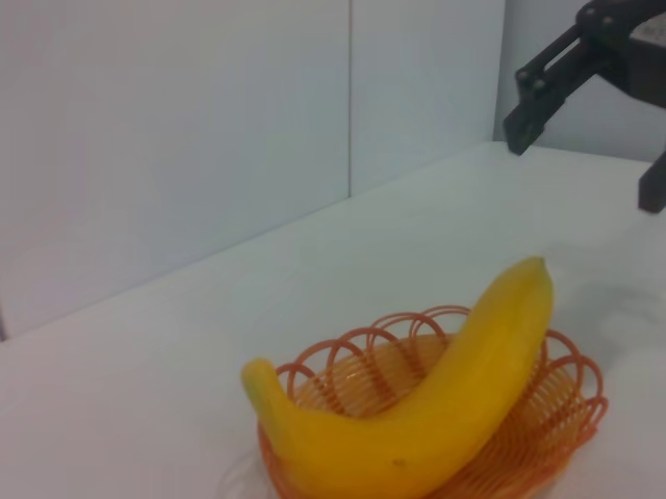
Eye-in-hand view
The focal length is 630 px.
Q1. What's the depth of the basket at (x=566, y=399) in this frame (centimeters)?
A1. 32.1 centimeters

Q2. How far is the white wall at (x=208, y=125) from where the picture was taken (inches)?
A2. 20.2 inches

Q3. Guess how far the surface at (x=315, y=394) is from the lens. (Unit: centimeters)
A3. 31.9 centimeters

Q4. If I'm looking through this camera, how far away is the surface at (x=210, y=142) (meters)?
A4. 0.520 meters

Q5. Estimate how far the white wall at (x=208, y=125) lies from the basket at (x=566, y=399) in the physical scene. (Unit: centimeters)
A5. 33.8 centimeters

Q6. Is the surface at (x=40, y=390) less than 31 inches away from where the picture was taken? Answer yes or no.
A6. yes

